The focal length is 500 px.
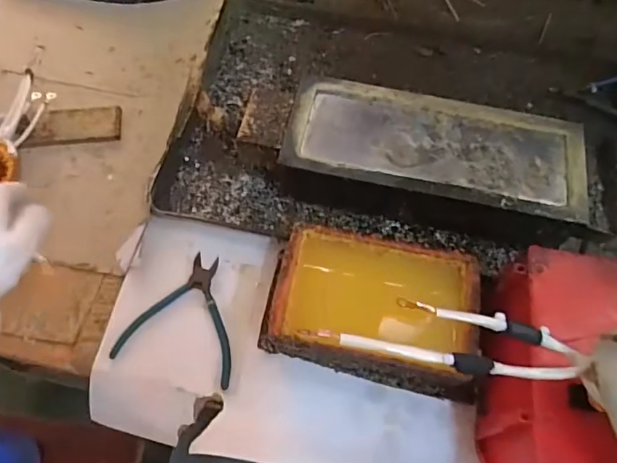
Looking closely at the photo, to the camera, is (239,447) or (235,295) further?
(235,295)

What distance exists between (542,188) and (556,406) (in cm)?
24.4

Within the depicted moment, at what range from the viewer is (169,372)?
1.717 feet

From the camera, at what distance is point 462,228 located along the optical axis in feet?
1.998

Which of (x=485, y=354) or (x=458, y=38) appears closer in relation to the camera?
(x=485, y=354)

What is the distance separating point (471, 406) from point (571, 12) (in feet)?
2.253

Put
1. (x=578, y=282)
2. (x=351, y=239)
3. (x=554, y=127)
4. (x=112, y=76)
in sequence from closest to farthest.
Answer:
(x=578, y=282)
(x=351, y=239)
(x=554, y=127)
(x=112, y=76)

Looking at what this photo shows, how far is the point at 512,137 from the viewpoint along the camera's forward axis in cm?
58.9

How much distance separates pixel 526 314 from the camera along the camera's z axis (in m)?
0.462

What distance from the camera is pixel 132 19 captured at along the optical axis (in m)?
0.781

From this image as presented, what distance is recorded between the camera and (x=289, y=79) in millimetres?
727

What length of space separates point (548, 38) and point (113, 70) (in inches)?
26.62

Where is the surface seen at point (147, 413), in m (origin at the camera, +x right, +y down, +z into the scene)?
(-0.165, 0.186, 0.514)

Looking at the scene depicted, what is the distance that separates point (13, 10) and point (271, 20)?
0.408m

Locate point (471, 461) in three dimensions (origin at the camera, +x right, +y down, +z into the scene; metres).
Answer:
(0.161, 0.228, 0.496)

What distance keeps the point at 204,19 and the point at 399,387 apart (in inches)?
22.07

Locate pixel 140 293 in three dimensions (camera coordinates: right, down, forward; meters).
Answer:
(-0.186, 0.068, 0.553)

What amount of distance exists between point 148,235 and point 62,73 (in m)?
0.333

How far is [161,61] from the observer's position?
2.356 ft

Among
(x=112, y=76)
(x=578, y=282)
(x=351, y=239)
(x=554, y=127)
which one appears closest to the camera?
(x=578, y=282)

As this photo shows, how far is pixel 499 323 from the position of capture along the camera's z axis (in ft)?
1.262

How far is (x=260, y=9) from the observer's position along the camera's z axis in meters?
0.790

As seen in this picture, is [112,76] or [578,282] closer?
[578,282]
